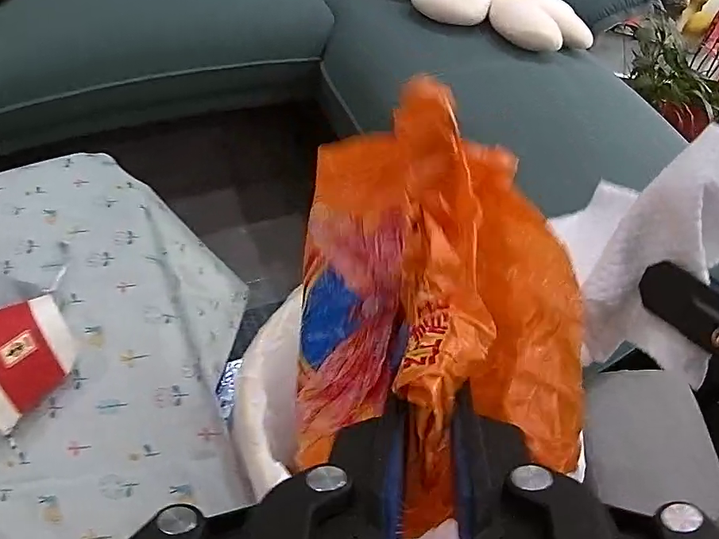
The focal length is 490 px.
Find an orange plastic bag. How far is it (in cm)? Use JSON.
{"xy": [426, 247], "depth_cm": 13.5}
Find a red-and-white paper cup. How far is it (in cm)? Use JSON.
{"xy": [16, 351], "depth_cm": 23.2}
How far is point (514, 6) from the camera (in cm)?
88.5
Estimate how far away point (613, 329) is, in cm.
16.1
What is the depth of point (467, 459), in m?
0.089
